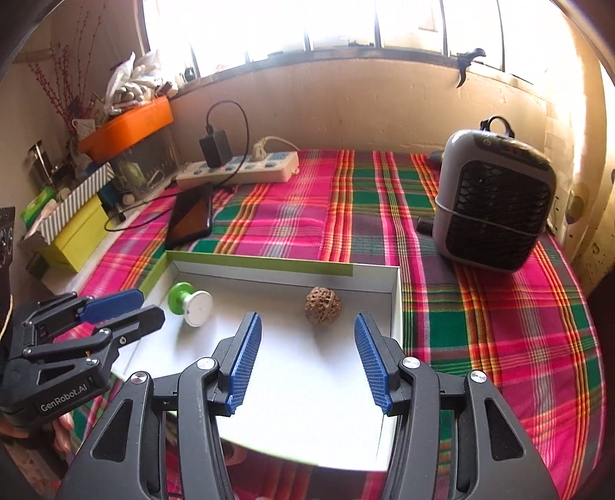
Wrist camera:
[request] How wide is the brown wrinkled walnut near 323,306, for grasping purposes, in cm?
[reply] Best guess: 2.9 cm.
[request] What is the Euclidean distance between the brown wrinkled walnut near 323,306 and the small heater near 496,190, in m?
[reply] About 0.172 m apart.
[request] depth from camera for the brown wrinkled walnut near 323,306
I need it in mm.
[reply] Maybe 175 mm.
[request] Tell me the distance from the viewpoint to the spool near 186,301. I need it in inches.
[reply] I'd estimate 7.3 in.
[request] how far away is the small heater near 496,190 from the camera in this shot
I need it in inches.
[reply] Estimated at 5.5 in.
